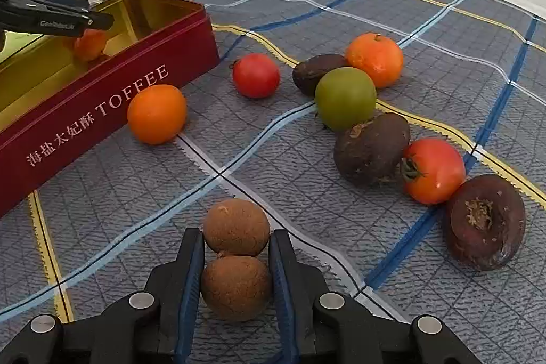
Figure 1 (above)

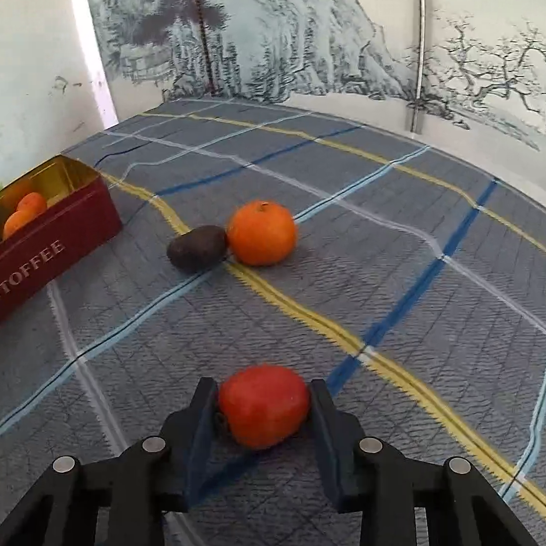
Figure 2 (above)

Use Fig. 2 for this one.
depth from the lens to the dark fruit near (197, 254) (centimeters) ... 16.9
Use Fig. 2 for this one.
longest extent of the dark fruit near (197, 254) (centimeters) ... 3.8
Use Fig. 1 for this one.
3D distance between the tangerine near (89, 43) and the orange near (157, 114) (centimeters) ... 17.8
